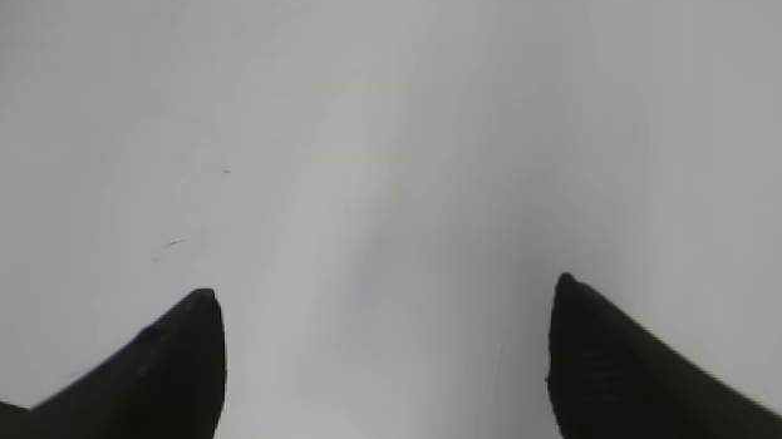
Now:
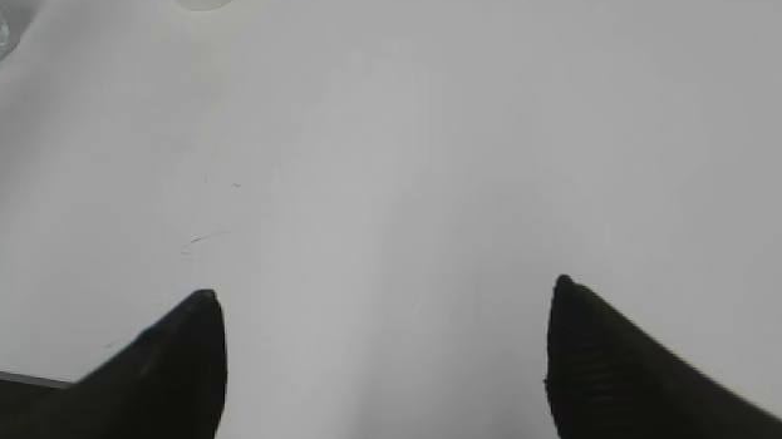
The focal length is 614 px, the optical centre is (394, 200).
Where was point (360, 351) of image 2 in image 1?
[356, 413]
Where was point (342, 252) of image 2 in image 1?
[346, 281]
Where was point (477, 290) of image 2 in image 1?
[499, 348]
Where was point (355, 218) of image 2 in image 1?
[366, 236]
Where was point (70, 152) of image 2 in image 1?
[32, 108]
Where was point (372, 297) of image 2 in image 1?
[375, 345]
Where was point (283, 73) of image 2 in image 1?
[294, 13]
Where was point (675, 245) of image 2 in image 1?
[745, 313]
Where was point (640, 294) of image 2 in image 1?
hidden
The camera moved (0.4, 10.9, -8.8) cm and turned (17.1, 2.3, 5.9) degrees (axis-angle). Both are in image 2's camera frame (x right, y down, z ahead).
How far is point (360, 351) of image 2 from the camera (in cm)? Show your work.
In image 1: (356, 413)
Lens distortion: small
With the camera's turn undone = (356, 413) rotated by (-17.1, -2.3, -5.9) degrees = (359, 656)
Parallax in y = 656 - 351 = 305 px
Pixels from centre = 656 - 200 = 456 px
Depth = (focal length * move down - pixels from centre * move ahead) / parallax = (614 * 10.9 - 456 * (-8.8)) / 305 = (6692.6 - (-4012.8)) / 305 = 10705.4 / 305 = 35.1 cm
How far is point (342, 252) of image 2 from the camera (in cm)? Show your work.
In image 1: (346, 281)
Lens distortion: small
With the camera's turn undone = (346, 281) rotated by (-17.1, -2.3, -5.9) degrees = (335, 488)
Parallax in y = 488 - 252 = 236 px
Pixels from centre = 488 - 200 = 288 px
Depth = (focal length * move down - pixels from centre * move ahead) / parallax = (614 * 10.9 - 288 * (-8.8)) / 236 = (6692.6 - (-2534.4)) / 236 = 9227 / 236 = 39.1 cm
